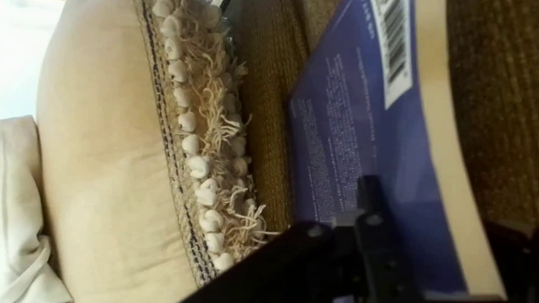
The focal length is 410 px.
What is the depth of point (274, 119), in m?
0.324
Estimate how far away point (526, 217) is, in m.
0.146
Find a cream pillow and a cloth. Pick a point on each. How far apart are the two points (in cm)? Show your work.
Cream pillow: pixel (127, 204), depth ≈ 29.4 cm
Cloth: pixel (28, 299), depth ≈ 29.6 cm
Gap across the image ≈ 10.0 cm
Depth gap = 29.6 - 29.4 = 0.2 cm
Straight-line distance = sqrt(gap across the image^2 + depth gap^2) = sqrt(10.0^2 + 0.2^2) = 10.0 cm
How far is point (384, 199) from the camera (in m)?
0.144
